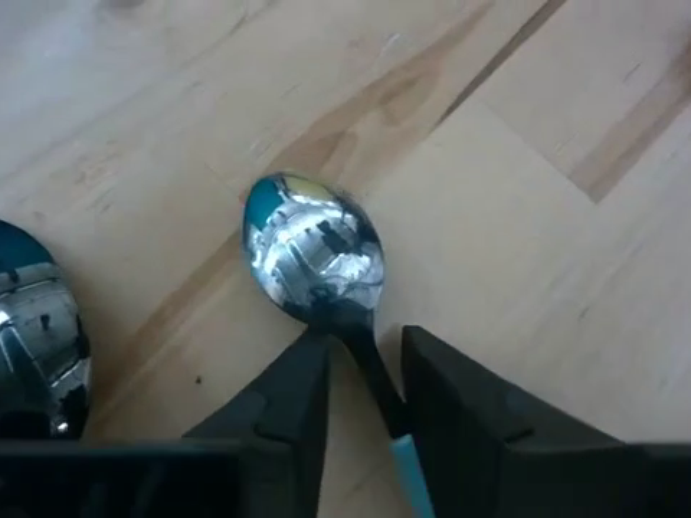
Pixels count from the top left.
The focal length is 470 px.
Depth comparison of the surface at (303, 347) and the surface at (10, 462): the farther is the surface at (303, 347).
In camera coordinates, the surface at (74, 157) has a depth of 11.0 cm.
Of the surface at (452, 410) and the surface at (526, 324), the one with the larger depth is the surface at (526, 324).
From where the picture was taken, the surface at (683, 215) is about 12.3 cm away.
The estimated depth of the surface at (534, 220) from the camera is 11.9 cm.
